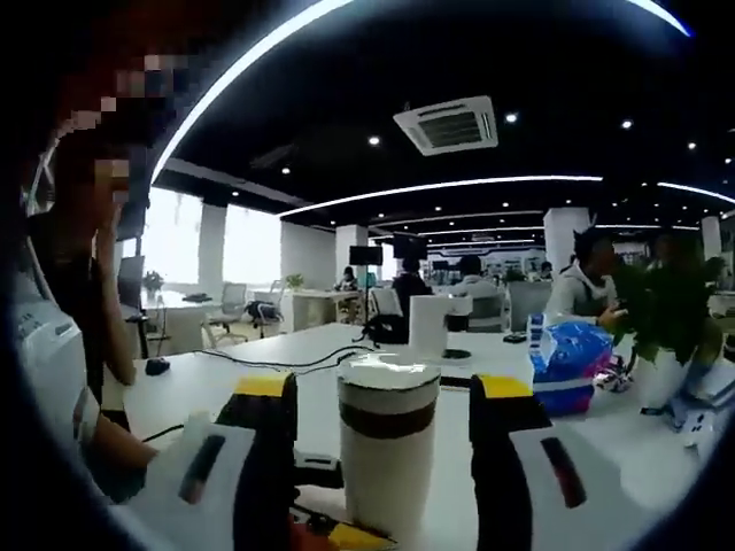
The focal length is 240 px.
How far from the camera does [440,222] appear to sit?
574.5cm

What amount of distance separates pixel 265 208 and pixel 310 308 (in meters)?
2.999

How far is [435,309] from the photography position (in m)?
0.723

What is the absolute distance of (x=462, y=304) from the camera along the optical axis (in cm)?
69.6

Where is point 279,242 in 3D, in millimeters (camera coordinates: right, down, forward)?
(-2595, -686, 5790)

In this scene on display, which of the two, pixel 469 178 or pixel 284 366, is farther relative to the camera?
pixel 469 178

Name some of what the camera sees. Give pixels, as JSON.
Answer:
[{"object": "lid", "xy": [388, 379]}]

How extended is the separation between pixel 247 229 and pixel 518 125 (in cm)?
562.0

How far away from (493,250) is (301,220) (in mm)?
5031

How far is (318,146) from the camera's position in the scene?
3.241 m

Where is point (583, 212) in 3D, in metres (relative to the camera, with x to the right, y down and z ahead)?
(4.690, -1.313, 4.031)

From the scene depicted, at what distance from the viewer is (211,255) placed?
4.089 m

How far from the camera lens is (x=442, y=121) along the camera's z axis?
2.211m

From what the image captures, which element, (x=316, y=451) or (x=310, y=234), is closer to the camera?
(x=316, y=451)

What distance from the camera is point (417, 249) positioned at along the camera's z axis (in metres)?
3.426

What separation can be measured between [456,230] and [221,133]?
5.255 m

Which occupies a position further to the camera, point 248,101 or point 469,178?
point 469,178

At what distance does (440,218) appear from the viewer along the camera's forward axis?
5682 mm
